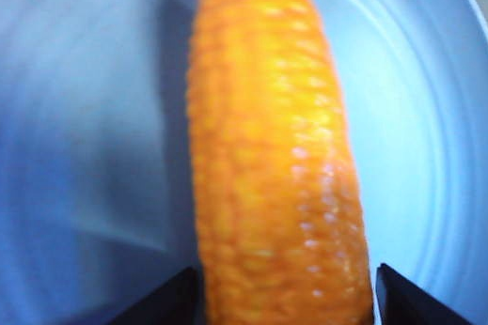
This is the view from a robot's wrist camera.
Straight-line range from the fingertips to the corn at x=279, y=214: 32 millimeters.
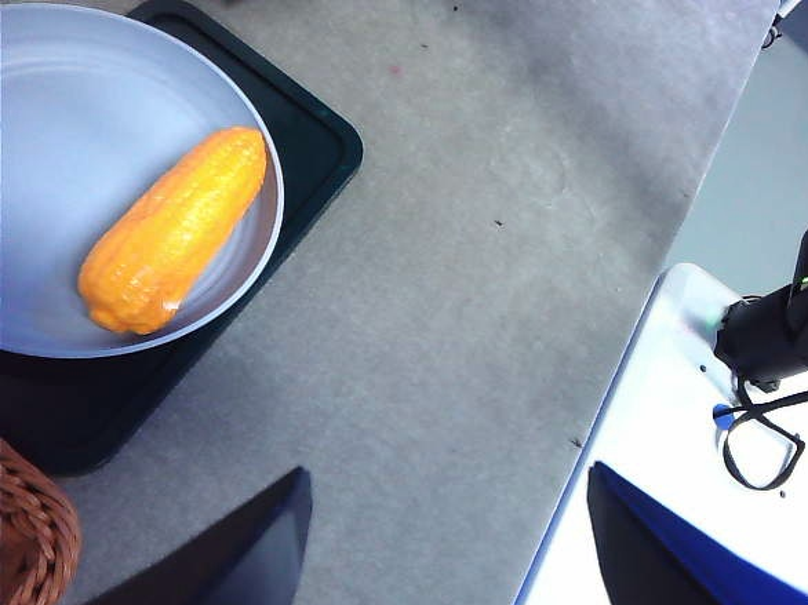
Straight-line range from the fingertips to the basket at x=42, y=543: 201 millimeters.
